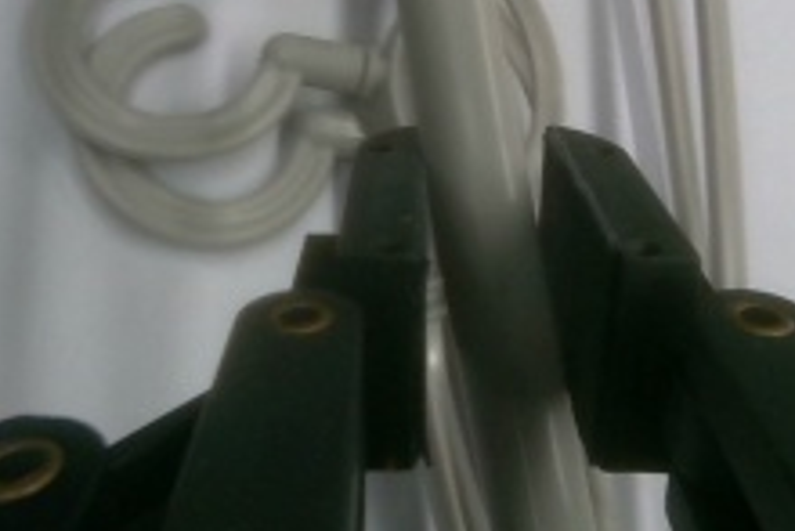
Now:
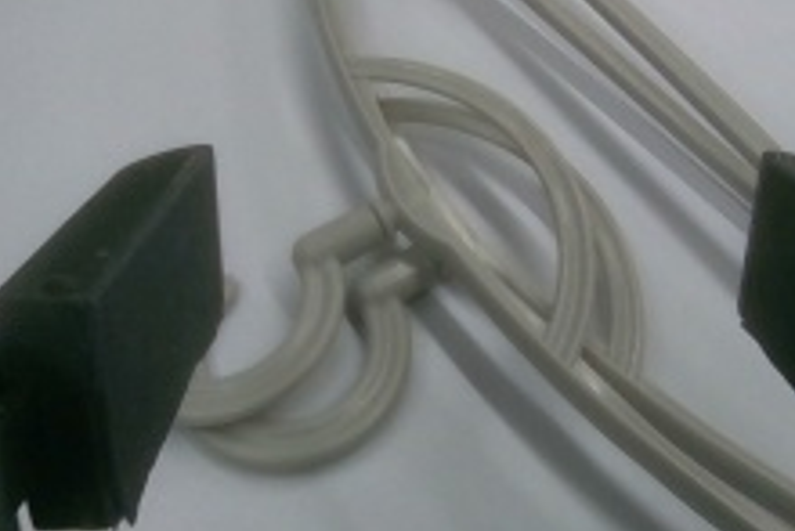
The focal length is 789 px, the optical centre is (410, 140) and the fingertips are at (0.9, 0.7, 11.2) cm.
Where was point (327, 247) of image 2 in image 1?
[300, 60]
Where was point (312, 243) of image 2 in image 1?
[290, 47]
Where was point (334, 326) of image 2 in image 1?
[261, 130]
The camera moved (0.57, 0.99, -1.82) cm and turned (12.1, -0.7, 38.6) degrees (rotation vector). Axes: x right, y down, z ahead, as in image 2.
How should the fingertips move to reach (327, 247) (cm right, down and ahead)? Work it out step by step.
In image 1: (300, 60)
Lens distortion: small
With the camera's turn undone = (300, 60) rotated by (-12.1, 0.7, -38.6) degrees = (337, 299)
Parallax in y = 299 − 247 = 52 px
Pixels from centre = 299 − 140 = 159 px
Depth = (focal length × move down − pixels from centre × move ahead) ÷ parallax = (789 × 0.99 − 159 × (-1.82)) ÷ 52 = (781.11 − (-289.38)) ÷ 52 = 1070.49 ÷ 52 = 20.6 cm
Right of the camera = (x − centre x) × depth ÷ focal length = (327 − 410) × 20.6 ÷ 789 = -2.2 cm
Down from the camera = (y − centre y) × depth ÷ focal length = (247 − 140) × 20.6 ÷ 789 = 2.8 cm
Offset = (right, down, depth) − fingertips = (-2.2, 2.8, 20.6) − (0.9, 0.7, 11.2) = (-3.1, 2.1, 9.4) cm
Would the fingertips close on that exact spot? no
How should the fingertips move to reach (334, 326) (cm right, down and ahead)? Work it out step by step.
In image 1: (261, 130)
Lens distortion: small
With the camera's turn undone = (261, 130) rotated by (-12.1, 0.7, -38.6) degrees = (348, 382)
Parallax in y = 382 − 326 = 56 px
Pixels from centre = 382 − 140 = 242 px
Depth = (focal length × move down − pixels from centre × move ahead) ÷ parallax = (789 × 0.99 − 242 × (-1.82)) ÷ 56 = (781.11 − (-440.44)) ÷ 56 = 1221.55 ÷ 56 = 21.8 cm
Right of the camera = (x − centre x) × depth ÷ focal length = (334 − 410) × 21.8 ÷ 789 = -2.1 cm
Down from the camera = (y − centre y) × depth ÷ focal length = (326 − 140) × 21.8 ÷ 789 = 5.1 cm
Offset = (right, down, depth) − fingertips = (-2.1, 5.1, 21.8) − (0.9, 0.7, 11.2) = (-3.0, 4.4, 10.6) cm
Would the fingertips close on that exact spot? no
